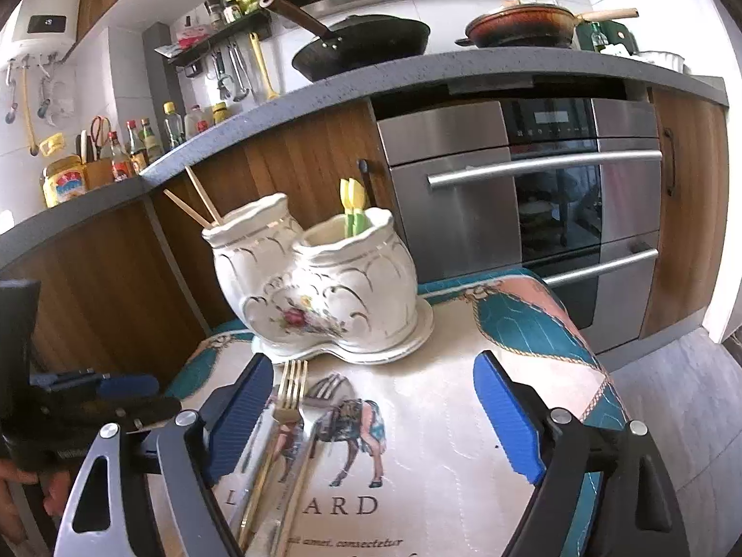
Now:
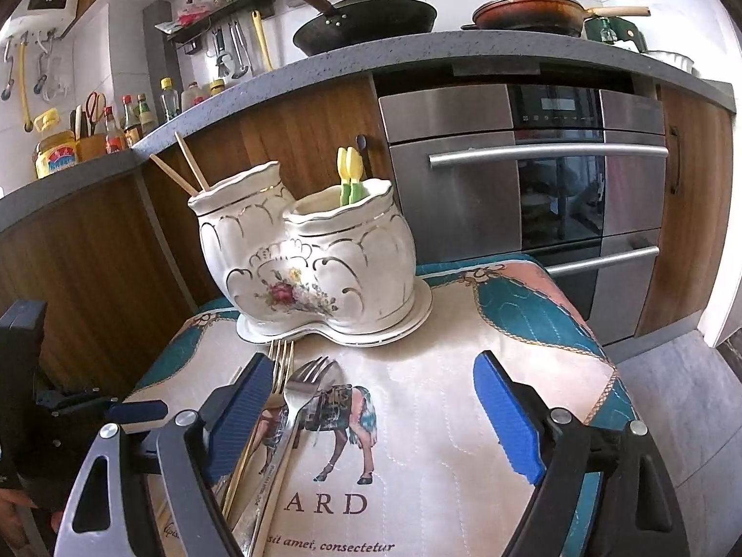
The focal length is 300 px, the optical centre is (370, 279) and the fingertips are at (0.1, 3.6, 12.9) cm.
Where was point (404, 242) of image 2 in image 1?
[406, 267]
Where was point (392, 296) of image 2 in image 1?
[396, 318]
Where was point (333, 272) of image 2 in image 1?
[342, 299]
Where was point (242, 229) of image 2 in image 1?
[256, 260]
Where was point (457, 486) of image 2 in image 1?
[458, 487]
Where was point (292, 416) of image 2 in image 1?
[308, 429]
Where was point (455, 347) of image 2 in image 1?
[456, 361]
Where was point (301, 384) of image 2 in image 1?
[315, 400]
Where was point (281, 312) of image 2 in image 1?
[294, 334]
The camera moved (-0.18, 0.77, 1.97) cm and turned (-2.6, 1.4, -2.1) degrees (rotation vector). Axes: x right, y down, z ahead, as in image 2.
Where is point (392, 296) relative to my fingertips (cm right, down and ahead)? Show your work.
Same point in image 1: (396, 318)
Lens distortion: small
Without the rotation = (396, 318) rotated by (2.6, -1.4, 2.1) degrees = (387, 305)
Disparity in y = 305 - 296 = 9 px, too small to triangulate
Estimated depth ≈ 20.8 cm
Right of the camera = (x - centre x) · depth / focal length = (392 - 370) · 20.8 / 300 = 1.5 cm
Down from the camera = (y - centre y) · depth / focal length = (296 - 279) · 20.8 / 300 = 1.2 cm
Offset = (right, down, depth) - fingertips = (1.5, 1.2, 20.8) - (0.1, 3.6, 12.9) = (1.4, -2.4, 7.9) cm
Between the fingers? no
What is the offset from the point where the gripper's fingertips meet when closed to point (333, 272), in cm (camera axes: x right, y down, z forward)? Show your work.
Same point in image 1: (342, 299)
Lens distortion: too large to triangulate
Estimated depth ≈ 18.8 cm
Right of the camera = (x - centre x) · depth / focal length = (333 - 370) · 18.8 / 300 = -2.3 cm
Down from the camera = (y - centre y) · depth / focal length = (272 - 279) · 18.8 / 300 = -0.4 cm
Offset = (right, down, depth) - fingertips = (-2.3, -0.4, 18.8) - (0.1, 3.6, 12.9) = (-2.4, -4.0, 5.9) cm
Between the fingers? no
